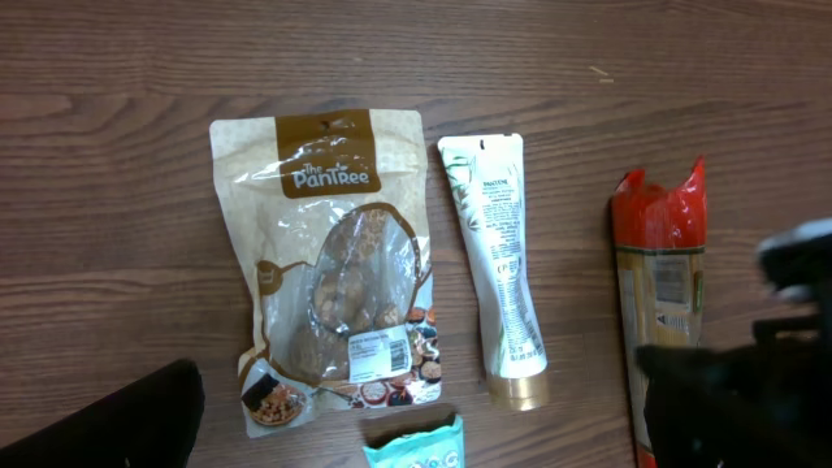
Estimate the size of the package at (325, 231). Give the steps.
Real size ≈ 21.5 cm
Opposite edges: (316, 116), (341, 408)
Size in pixels = √((341 - 316)² + (408 - 116)²) = 293 px
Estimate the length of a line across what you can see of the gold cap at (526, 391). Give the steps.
Real size ≈ 4.3 cm
Opposite edges: (491, 393), (548, 390)
Size in pixels = √((548 - 491)² + (393 - 390)²) = 57 px
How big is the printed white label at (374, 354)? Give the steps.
Real size ≈ 4.5 cm
Opposite edges: (350, 360), (408, 348)
Size in pixels = √((408 - 350)² + (360 - 348)²) = 59 px
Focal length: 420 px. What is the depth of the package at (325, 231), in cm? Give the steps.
Depth = focal length · real size / size in pixels = 420 · 21.5 / 293 = 30.8 cm
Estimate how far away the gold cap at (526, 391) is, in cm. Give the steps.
Depth = focal length · real size / size in pixels = 420 · 4.3 / 57 = 31.7 cm
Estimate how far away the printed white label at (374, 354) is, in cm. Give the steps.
Depth = focal length · real size / size in pixels = 420 · 4.5 / 59 = 32.0 cm
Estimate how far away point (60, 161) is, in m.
0.289
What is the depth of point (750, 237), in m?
0.408
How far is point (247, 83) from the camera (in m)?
0.312
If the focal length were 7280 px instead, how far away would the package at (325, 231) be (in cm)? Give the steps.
Depth = focal length · real size / size in pixels = 7280 · 21.5 / 293 = 534.2 cm
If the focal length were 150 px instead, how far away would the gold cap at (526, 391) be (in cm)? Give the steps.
Depth = focal length · real size / size in pixels = 150 · 4.3 / 57 = 11.3 cm
